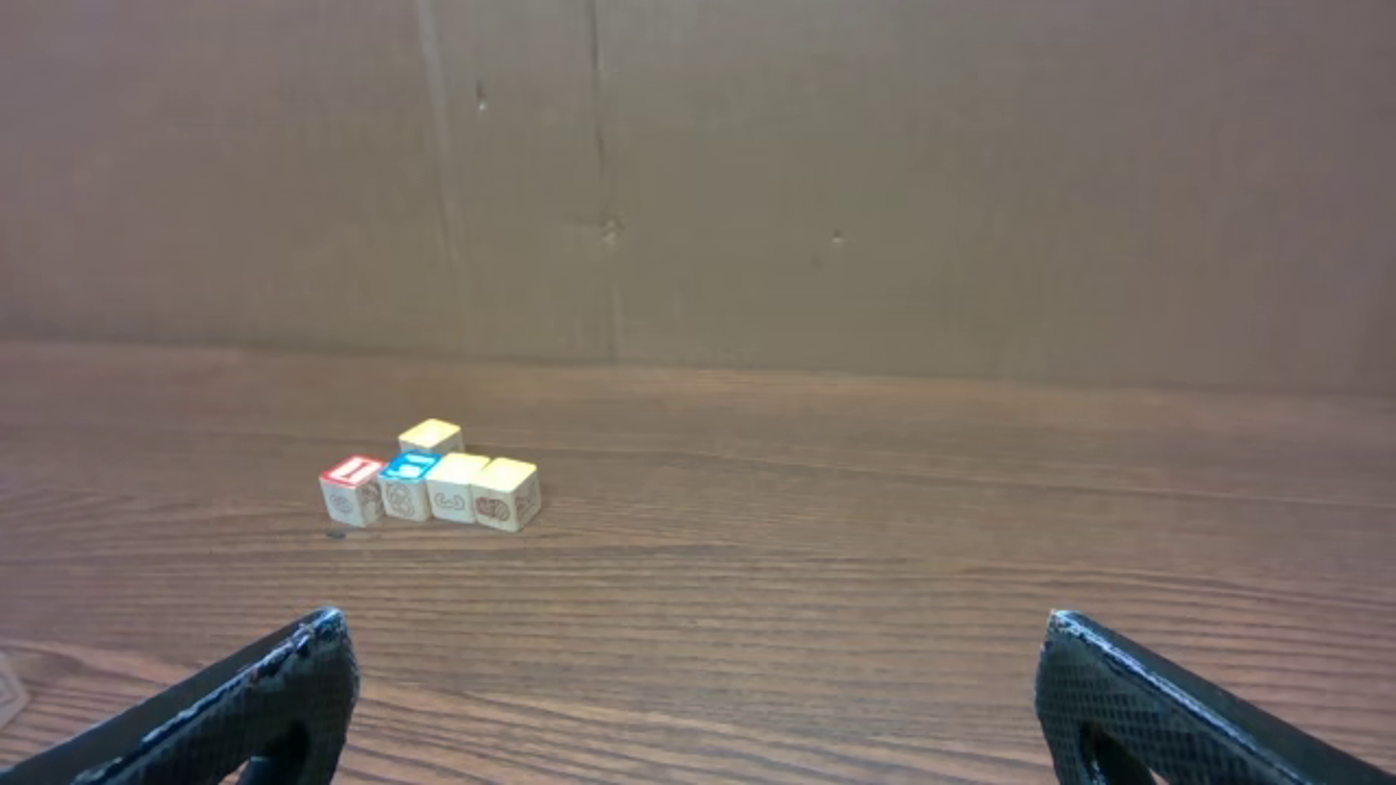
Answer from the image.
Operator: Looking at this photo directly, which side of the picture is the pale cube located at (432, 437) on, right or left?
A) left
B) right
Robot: A)
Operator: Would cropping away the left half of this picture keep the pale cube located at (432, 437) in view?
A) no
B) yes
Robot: A)
